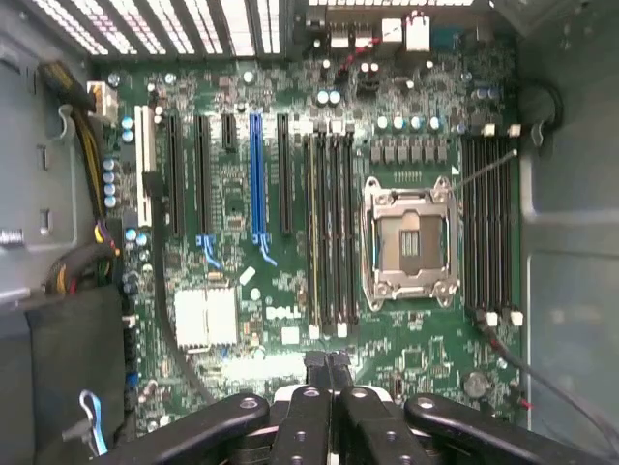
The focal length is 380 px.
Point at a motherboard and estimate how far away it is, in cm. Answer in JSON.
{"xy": [334, 222], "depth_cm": 29.2}
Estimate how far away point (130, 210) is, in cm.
28.2
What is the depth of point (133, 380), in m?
0.285
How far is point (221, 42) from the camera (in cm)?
25.9
